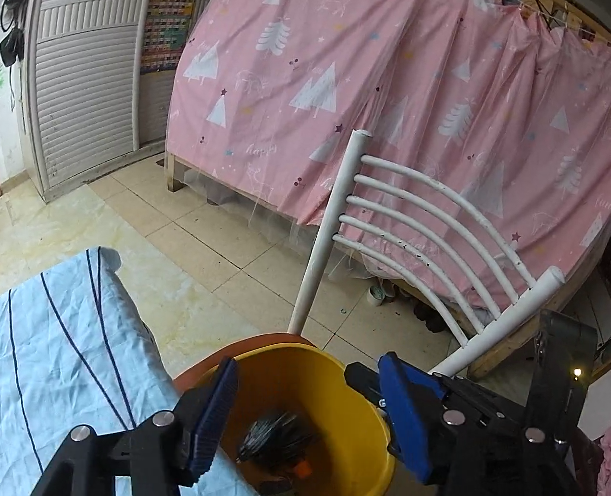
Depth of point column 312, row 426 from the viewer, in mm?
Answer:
That's 413 mm.
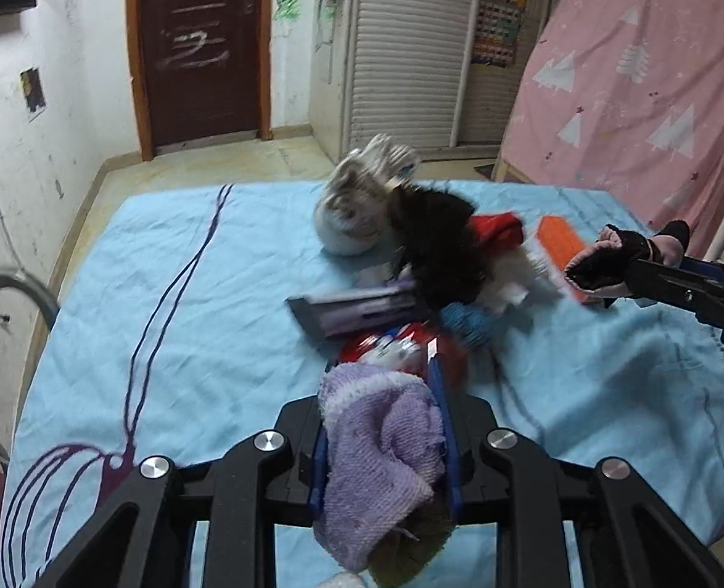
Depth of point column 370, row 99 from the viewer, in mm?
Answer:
That's 1842 mm.
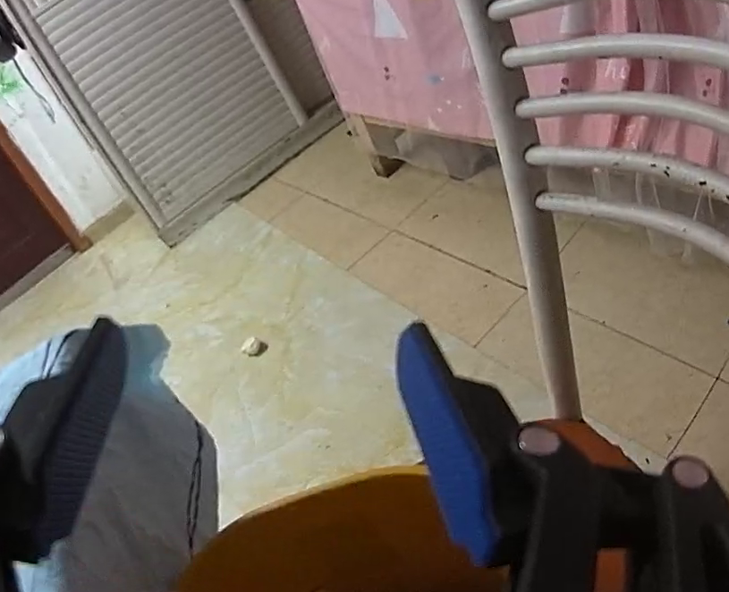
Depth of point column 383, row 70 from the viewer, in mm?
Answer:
That's 1384 mm.
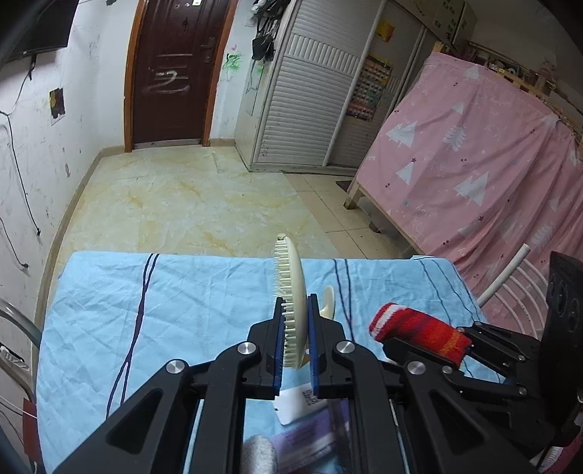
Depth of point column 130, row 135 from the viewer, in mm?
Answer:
That's 1674 mm.
